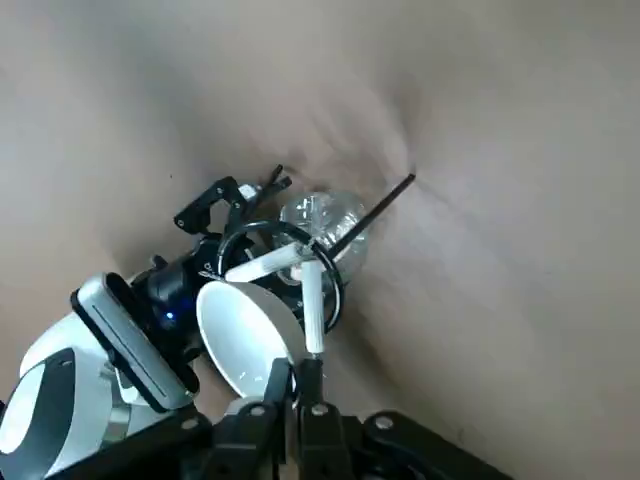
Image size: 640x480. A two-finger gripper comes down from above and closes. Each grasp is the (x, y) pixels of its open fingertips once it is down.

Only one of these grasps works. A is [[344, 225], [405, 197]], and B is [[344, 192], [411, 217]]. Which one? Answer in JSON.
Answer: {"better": "B", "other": "blocked"}

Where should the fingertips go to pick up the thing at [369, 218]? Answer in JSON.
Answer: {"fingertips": [[361, 189], [392, 229]]}

